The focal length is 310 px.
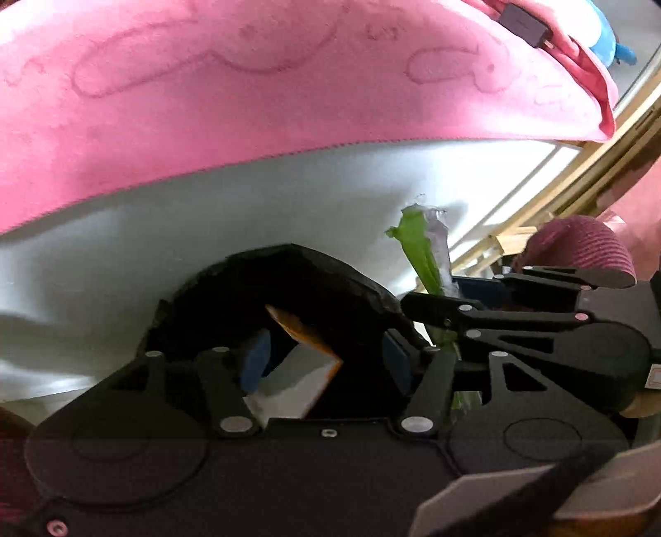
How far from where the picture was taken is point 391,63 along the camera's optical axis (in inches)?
4.29

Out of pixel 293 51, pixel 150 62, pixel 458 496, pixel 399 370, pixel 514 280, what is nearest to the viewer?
pixel 458 496

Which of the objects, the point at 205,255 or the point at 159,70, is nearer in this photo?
the point at 159,70

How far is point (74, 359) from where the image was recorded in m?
0.295

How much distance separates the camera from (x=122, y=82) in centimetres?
6.8

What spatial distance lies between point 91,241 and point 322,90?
187 mm

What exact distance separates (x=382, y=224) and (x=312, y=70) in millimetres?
277

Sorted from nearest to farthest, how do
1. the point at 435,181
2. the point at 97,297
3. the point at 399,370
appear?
the point at 399,370
the point at 97,297
the point at 435,181

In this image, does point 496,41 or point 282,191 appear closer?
point 496,41

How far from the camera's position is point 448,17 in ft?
0.322

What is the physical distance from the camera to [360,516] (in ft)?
0.116

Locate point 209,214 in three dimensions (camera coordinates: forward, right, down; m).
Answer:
(0.217, -0.089, -0.034)

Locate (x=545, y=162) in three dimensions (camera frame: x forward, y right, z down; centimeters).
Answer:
(42.0, 37.6, -16.9)

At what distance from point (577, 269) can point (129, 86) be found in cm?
24.5

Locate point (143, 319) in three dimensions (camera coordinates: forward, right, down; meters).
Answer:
(0.301, -0.210, 0.068)

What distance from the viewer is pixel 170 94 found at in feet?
0.268

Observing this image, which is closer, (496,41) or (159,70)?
(159,70)

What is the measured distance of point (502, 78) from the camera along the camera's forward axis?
13.8cm

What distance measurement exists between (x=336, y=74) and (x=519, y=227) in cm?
54.8

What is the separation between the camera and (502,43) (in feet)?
0.390

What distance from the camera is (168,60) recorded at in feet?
0.235

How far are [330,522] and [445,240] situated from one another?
18.2 centimetres

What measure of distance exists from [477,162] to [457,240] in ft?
0.897
